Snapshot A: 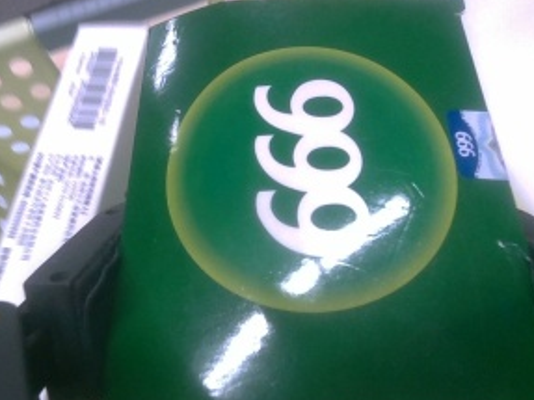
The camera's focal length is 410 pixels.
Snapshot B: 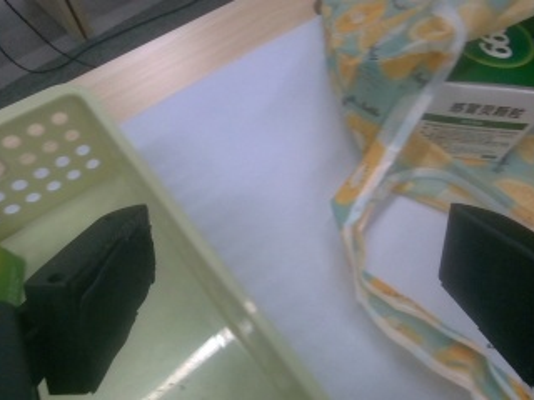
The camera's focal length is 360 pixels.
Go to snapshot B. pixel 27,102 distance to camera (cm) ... 20.9
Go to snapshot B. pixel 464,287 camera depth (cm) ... 8.7
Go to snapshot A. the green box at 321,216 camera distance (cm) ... 6.5
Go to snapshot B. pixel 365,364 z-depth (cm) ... 21.9
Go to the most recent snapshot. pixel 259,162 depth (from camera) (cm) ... 28.8
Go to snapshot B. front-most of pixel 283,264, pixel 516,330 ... pixel 516,330
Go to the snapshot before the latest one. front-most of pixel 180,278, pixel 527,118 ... pixel 180,278
